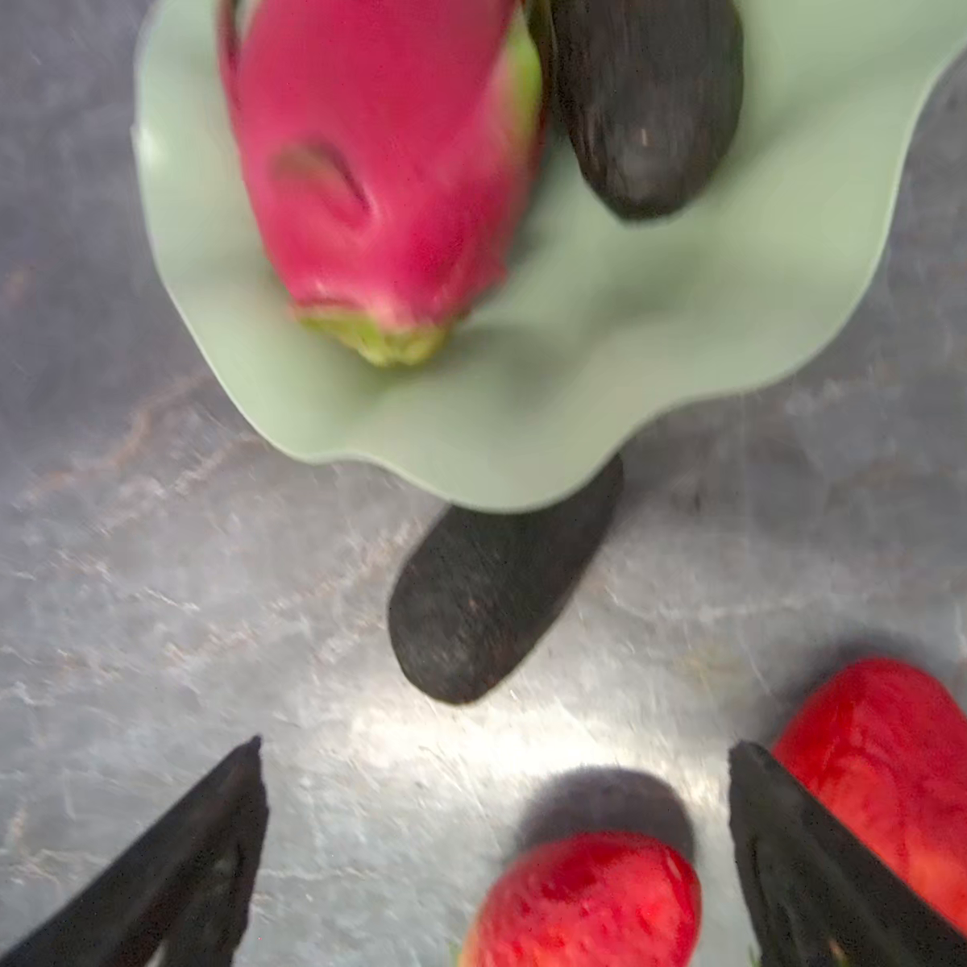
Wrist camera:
Moving the center of a region of interest from the avocado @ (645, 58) over to the glossy dragon fruit @ (383, 95), is the horizontal move to the right or left?
A: left
B: right
A
Which has fewer pixel columns between it and the image's right edge: the avocado or the glossy dragon fruit @ (383, 95)?
A: the avocado
B: the glossy dragon fruit
A
